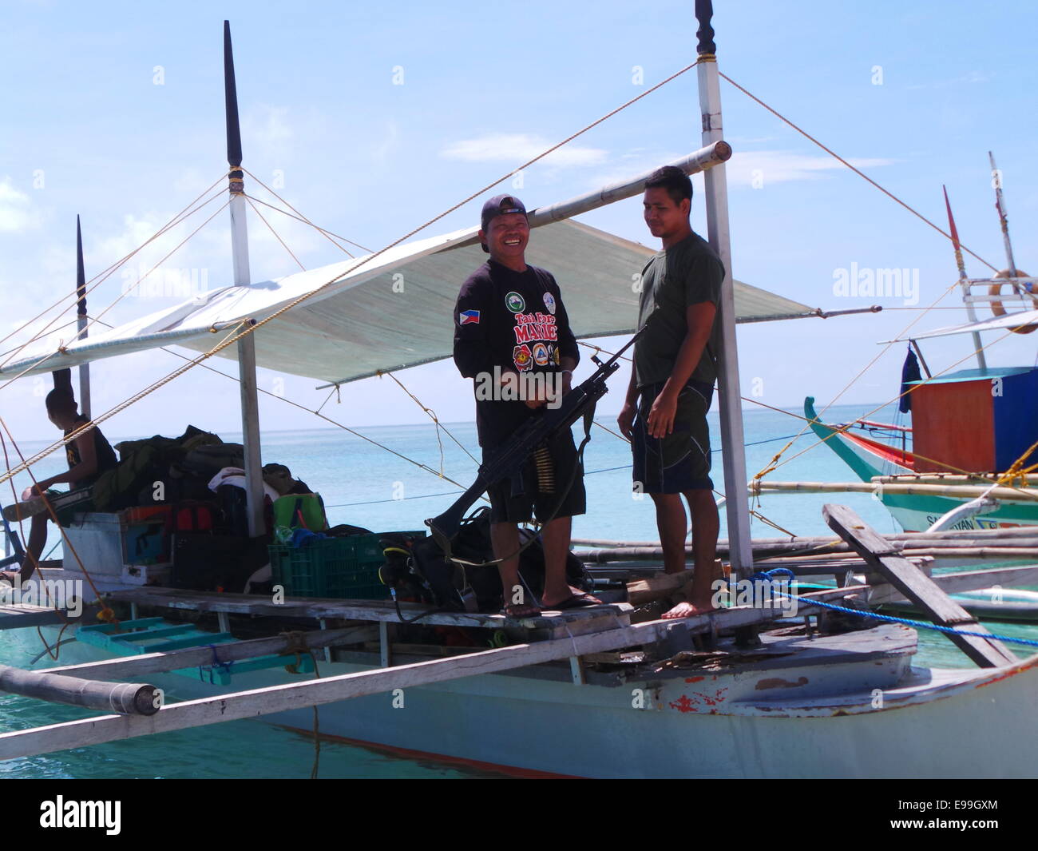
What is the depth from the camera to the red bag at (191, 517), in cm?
691.4
